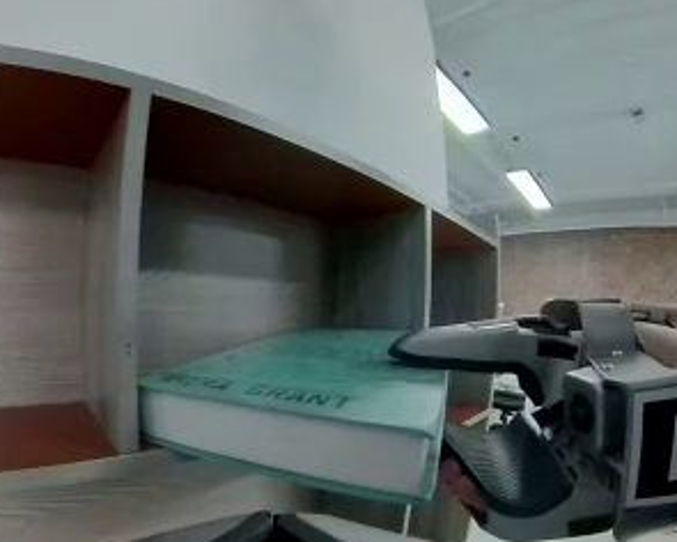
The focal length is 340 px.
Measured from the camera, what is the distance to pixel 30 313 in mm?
203

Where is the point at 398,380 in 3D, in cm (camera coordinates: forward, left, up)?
(18.5, -3.4, -5.9)

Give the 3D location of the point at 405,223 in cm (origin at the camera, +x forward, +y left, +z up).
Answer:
(41.0, -7.6, 5.4)

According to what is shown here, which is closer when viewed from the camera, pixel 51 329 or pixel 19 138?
pixel 19 138

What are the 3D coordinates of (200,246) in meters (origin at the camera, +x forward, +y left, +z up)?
(0.328, 0.134, 0.027)

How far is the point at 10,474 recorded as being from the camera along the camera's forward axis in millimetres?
98

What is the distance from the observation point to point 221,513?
0.982ft

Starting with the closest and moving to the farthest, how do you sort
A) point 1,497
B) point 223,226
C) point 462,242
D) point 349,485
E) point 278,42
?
point 349,485, point 1,497, point 223,226, point 278,42, point 462,242

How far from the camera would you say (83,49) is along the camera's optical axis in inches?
9.90

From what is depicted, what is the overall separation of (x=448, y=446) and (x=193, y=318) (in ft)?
0.819

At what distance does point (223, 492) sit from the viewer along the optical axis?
30.6 centimetres

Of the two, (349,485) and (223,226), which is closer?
(349,485)

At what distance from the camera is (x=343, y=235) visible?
472 millimetres

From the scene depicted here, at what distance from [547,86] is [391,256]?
2.919 m

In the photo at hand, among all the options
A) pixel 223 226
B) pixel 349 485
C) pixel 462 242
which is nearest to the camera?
pixel 349 485

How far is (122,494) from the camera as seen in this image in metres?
0.227

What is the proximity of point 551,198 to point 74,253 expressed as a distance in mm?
5465

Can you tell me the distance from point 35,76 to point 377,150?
492mm

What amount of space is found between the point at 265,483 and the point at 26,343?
0.981 feet

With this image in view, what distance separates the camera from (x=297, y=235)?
428 mm

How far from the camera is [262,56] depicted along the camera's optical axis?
0.410 m

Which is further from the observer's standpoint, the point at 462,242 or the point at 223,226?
the point at 462,242

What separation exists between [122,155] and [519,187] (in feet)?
13.129
